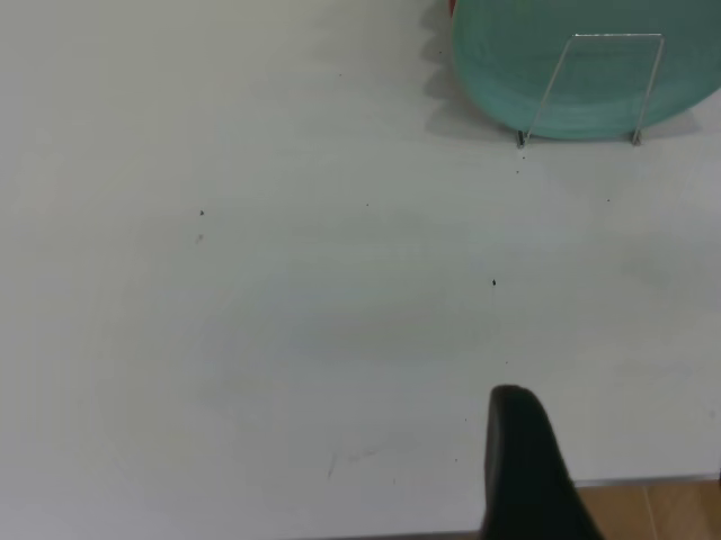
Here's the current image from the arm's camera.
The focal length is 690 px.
Locate a green plate and estimate the distance from the camera (cm). It may not be in the frame, in which case answer 'unknown'.
=> (496, 57), 48 centimetres
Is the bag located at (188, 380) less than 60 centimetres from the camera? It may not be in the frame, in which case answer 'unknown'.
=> unknown
What's the as-the-crow-flies distance from the spot at pixel (79, 453) to the spot at pixel (266, 221)? Round it.
=> Roughly 20 centimetres in a straight line.
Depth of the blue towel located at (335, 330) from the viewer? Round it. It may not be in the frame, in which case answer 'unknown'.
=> unknown
